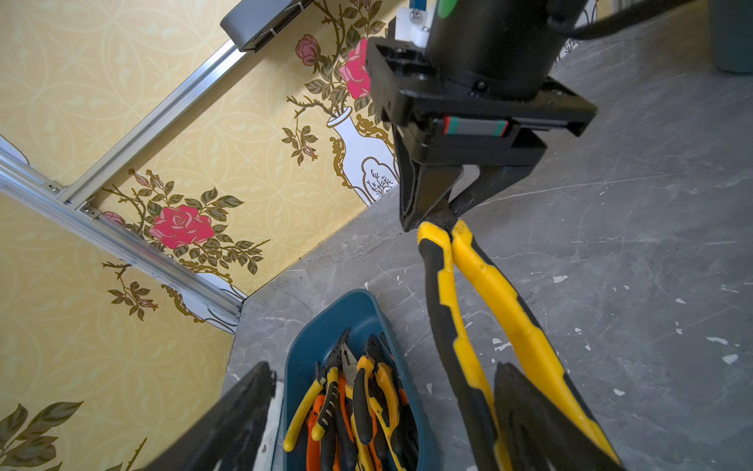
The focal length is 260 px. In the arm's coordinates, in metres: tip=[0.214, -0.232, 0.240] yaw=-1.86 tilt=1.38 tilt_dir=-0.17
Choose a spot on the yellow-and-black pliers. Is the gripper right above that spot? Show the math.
Yellow-and-black pliers: pixel (482, 424)
Going straight down, the gripper lands: below the image
Gap right in the image ≈ 0.028 m
Gap up in the image ≈ -0.014 m, after correcting for the viewing angle (in raw pixels, the point is above the landing spot)
Image right, in the arm's axes = (cos(yaw), sin(yaw)) = (cos(-1.86), sin(-1.86)) = (-0.285, -0.958)
Image up, in the arm's axes = (-sin(yaw), cos(yaw)) = (0.958, -0.285)
Move = gap right × image right + gap up × image up = 0.028 × (-0.285, -0.958) + (-0.014) × (0.958, -0.285) = (-0.021, -0.023) m
Target = tip + move = (0.214, -0.232) + (-0.021, -0.023) = (0.193, -0.255) m
Distance to move = √((-0.021)² + (-0.023)²) = 0.031 m
Lined up (within 0.02 m)? 0.031 ≥ 0.02, so no
